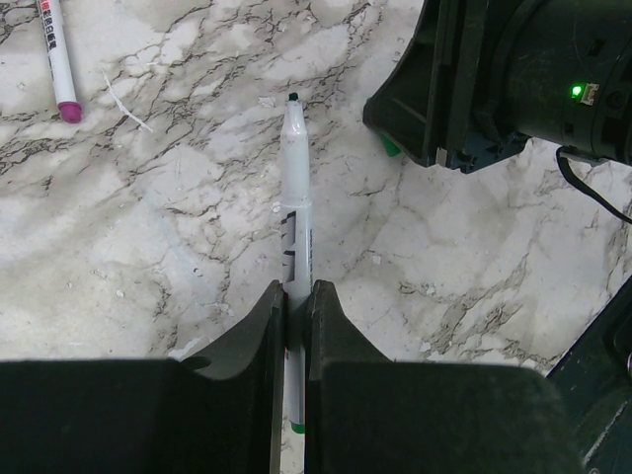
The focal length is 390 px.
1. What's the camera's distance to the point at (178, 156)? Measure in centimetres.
22.1 cm
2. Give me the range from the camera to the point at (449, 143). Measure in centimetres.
18.1 cm
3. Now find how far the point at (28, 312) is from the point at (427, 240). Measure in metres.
0.236 m
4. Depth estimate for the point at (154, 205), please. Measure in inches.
8.4 in
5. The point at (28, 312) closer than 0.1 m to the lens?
no
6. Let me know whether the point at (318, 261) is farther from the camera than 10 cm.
yes
